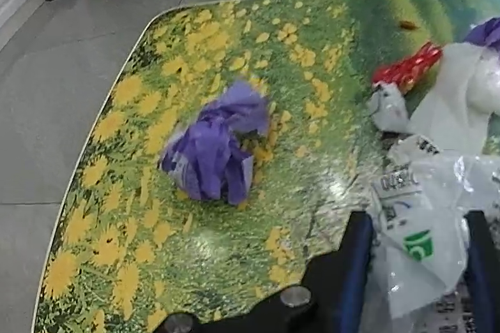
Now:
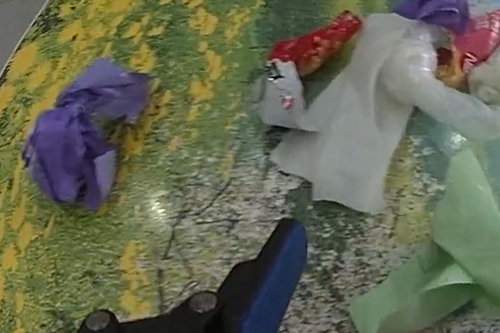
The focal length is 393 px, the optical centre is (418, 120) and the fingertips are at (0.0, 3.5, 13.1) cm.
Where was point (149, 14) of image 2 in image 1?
[250, 51]
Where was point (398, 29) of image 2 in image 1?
[474, 54]
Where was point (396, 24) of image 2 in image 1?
[470, 50]
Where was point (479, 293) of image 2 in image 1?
out of view
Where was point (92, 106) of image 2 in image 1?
[228, 122]
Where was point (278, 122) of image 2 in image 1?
[392, 128]
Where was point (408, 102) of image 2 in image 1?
[488, 109]
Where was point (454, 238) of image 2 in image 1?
out of view
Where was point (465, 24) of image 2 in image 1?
out of view
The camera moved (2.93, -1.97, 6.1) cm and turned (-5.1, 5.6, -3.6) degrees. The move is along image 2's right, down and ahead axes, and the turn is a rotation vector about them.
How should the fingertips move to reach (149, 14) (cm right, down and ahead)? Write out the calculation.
In image 1: (250, 51)
Lens distortion: too large to triangulate
Estimated depth ~ 24.2 cm
Right of the camera ~ -20.6 cm
Down from the camera ~ -8.1 cm
Offset = (right, down, depth) - fingertips = (-20.6, -8.1, 24.2) - (0.0, 3.5, 13.1) = (-20.6, -11.6, 11.1) cm
Between the fingers? no
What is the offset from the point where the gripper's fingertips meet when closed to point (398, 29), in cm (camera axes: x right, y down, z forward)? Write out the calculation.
In image 1: (474, 54)
Lens distortion: small
Corrected for the turn = (474, 54) rotated by (5.1, -5.6, 3.6) degrees = (441, 21)
Shift in x = 441 - 398 = 43 px
Pixels from centre = 441 - 418 = 23 px
Depth = (focal length * move right - pixels from centre * move ahead) / shift = (393 * 2.93 - 23 * 6.1) / 43 = (1151.49 - 140.3) / 43 = 1011.19 / 43 = 23.5 cm
Right of the camera ~ -1.2 cm
Down from the camera ~ -5.6 cm
Offset = (right, down, depth) - fingertips = (-1.2, -5.6, 23.5) - (0.0, 3.5, 13.1) = (-1.2, -9.1, 10.4) cm
Between the fingers? no
